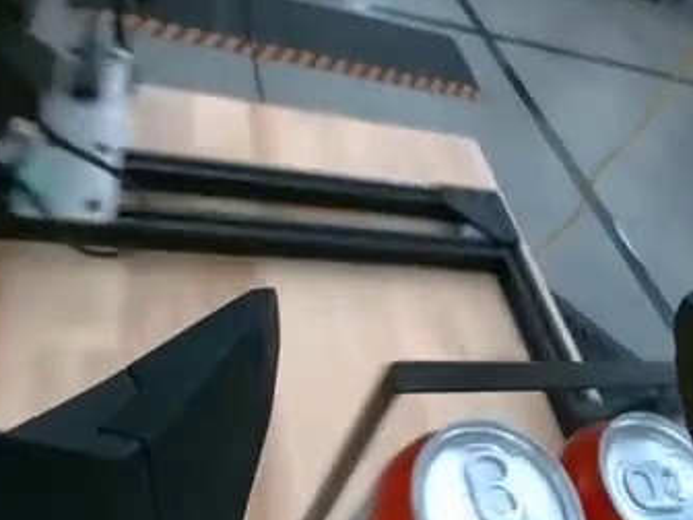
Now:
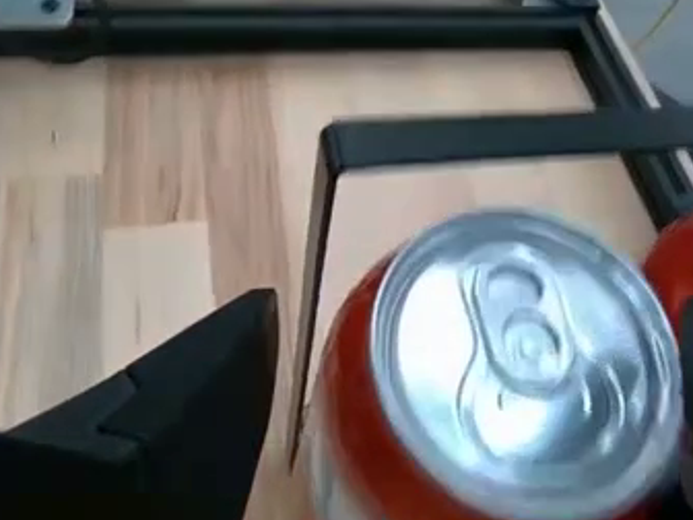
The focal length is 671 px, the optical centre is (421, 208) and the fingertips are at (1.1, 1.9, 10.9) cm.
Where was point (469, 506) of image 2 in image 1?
out of view
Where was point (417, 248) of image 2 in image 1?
[437, 440]
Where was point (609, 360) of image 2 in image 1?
[543, 518]
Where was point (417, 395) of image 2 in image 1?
out of view
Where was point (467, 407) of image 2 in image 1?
out of view
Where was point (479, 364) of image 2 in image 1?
[472, 514]
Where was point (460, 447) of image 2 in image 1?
out of view
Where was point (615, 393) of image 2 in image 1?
out of view
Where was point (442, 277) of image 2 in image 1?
[450, 458]
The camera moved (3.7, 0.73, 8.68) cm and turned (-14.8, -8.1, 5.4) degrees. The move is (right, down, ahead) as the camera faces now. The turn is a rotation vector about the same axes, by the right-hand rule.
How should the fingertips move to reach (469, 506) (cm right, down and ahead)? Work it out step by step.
Match in image 1: out of view, so can't triangulate
Depth ≈ 9.3 cm
Right of the camera = (x − centre x) × depth / focal length = (469 − 421) × 9.3 / 671 = 0.7 cm
Down from the camera = (y − centre y) × depth / focal length = (506 − 208) × 9.3 / 671 = 4.1 cm
Offset = (right, down, depth) − fingertips = (0.7, 4.1, 9.3) − (1.1, 1.9, 10.9) = (-0.4, 2.2, -1.6) cm
Between the fingers? maybe
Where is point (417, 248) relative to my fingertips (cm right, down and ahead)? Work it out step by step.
Match in image 1: (437, 440)
Lens distortion: small
Corrected for the turn = (437, 440) rotated by (14.8, 8.1, -5.4) degrees = (543, 253)
Parallax in x = 543 − 417 = 126 px
Pixels from centre = 543 − 421 = 122 px
Depth = (focal length × move right − pixels from centre × move ahead) / parallax = (671 × 3.7 − 122 × 8.68) / 126 = (2482.7 − 1058.96) / 126 = 1423.74 / 126 = 11.3 cm
Right of the camera = (x − centre x) × depth / focal length = (417 − 421) × 11.3 / 671 = -0.1 cm
Down from the camera = (y − centre y) × depth / focal length = (248 − 208) × 11.3 / 671 = 0.7 cm
Offset = (right, down, depth) − fingertips = (-0.1, 0.7, 11.3) − (1.1, 1.9, 10.9) = (-1.2, -1.2, 0.4) cm
Between the fingers? maybe
